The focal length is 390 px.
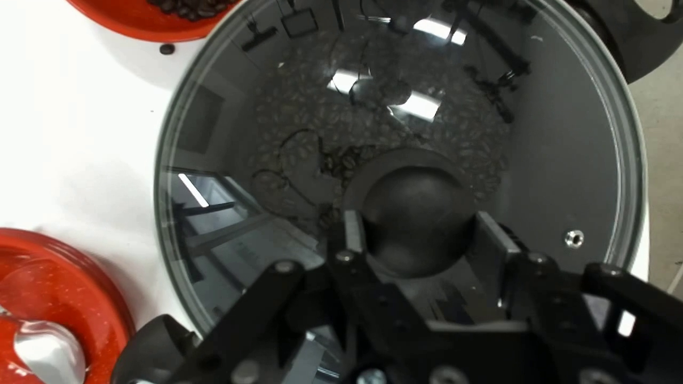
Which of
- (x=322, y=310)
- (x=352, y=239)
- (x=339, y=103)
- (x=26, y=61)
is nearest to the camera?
(x=322, y=310)

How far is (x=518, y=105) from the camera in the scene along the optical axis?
207mm

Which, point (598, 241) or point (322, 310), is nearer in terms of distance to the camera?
point (322, 310)

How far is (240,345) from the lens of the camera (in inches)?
3.45

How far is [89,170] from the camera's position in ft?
0.971

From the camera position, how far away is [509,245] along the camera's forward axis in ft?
0.448

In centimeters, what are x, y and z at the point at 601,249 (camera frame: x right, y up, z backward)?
(13.7, -3.0, -20.7)

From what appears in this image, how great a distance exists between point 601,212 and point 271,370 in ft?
0.632

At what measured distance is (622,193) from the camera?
8.01 inches

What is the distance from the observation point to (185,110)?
0.196 metres

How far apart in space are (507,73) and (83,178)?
0.301 metres

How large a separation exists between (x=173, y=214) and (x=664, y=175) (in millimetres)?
1367

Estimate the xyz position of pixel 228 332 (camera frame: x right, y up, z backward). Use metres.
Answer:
(-0.027, -0.033, -0.092)

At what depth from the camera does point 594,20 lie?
0.202 metres

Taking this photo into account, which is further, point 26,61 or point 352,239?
point 26,61

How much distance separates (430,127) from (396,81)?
0.029m

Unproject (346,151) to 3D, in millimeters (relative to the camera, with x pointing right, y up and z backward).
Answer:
(2, 22, -205)

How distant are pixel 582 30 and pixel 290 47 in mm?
143

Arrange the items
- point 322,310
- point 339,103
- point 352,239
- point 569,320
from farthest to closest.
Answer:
1. point 339,103
2. point 352,239
3. point 322,310
4. point 569,320

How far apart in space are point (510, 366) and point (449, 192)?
78 millimetres

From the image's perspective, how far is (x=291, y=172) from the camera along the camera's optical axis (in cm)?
20.6

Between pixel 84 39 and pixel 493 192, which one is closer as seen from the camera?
pixel 493 192

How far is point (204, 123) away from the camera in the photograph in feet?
0.657
